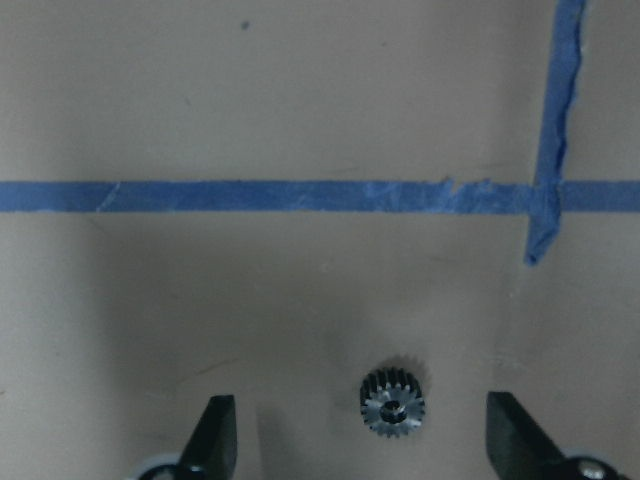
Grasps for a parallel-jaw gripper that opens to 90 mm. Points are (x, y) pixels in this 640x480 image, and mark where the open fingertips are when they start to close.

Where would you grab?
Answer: [[329, 408], [453, 388]]

